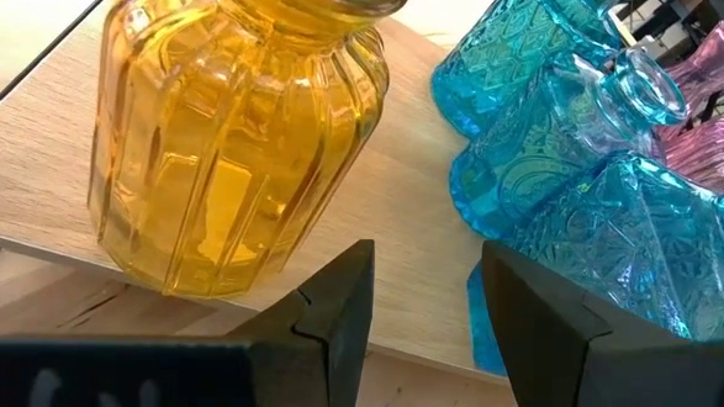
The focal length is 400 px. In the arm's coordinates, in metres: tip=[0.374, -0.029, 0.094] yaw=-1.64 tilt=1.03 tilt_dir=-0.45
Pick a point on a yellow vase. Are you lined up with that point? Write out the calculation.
Yellow vase: at (244, 75)
Spot straight below the gripper: (344, 310)
Offset right in the picture ≈ -0.059 m
Offset up in the picture ≈ 0.016 m
Picture right, in the arm's axes = (cos(yaw), sin(yaw)) = (cos(-1.64), sin(-1.64)) = (-0.069, -0.998)
Picture up, in the arm's axes = (-sin(yaw), cos(yaw)) = (0.998, -0.069)
Move = offset right × picture right + offset up × picture up = -0.059 × (-0.069, -0.998) + 0.016 × (0.998, -0.069) = (0.020, 0.058) m
Target = tip + move = (0.374, -0.029) + (0.020, 0.058) = (0.394, 0.029) m
Length of the move = √(0.020² + 0.058²) = 0.061 m
Lined up (within 0.02 m)? 0.061 ≥ 0.02, so no
